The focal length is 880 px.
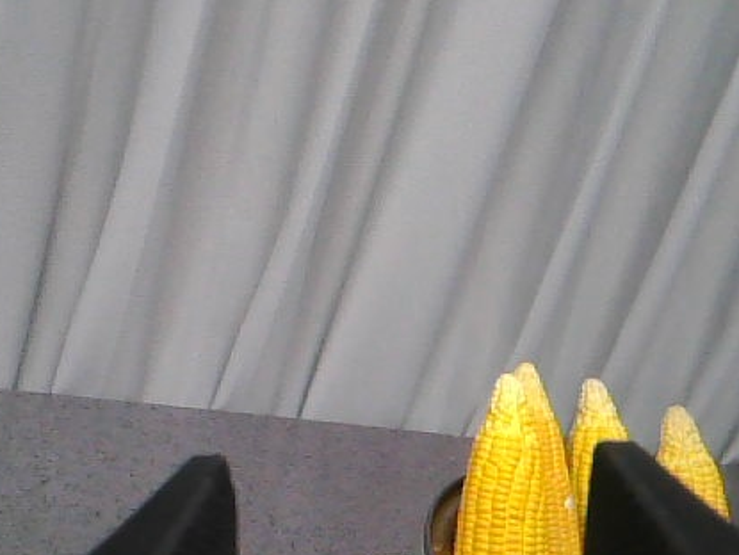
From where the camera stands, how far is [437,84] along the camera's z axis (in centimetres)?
74.4

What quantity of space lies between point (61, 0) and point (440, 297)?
0.395 m

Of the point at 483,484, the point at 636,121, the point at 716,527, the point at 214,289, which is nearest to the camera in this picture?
the point at 716,527

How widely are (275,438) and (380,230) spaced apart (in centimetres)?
20.4

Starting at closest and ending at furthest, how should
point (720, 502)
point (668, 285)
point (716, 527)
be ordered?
point (716, 527) < point (720, 502) < point (668, 285)

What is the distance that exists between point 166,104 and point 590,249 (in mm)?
432

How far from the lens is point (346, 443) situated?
801mm

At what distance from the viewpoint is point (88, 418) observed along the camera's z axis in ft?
2.343

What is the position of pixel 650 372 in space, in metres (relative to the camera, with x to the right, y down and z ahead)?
(0.312, 0.106, 0.966)

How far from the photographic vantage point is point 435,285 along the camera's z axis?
80.5 cm

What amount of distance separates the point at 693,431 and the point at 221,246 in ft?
1.349

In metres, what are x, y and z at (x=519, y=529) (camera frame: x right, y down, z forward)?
(0.074, 0.125, 0.432)

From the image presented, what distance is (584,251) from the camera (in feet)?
2.818

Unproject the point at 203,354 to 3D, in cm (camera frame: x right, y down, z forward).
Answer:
(-14.4, 6.8, 77.6)

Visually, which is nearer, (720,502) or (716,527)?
(716,527)

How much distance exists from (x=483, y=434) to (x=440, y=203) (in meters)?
0.349

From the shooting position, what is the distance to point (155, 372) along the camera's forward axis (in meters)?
0.770

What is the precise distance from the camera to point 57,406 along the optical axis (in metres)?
0.719

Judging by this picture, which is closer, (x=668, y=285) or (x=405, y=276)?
(x=405, y=276)

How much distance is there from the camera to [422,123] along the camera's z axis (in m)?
0.753

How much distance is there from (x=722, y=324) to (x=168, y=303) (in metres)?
0.597

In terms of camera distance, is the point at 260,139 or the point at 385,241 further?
the point at 385,241

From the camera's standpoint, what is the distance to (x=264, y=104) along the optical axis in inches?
28.29
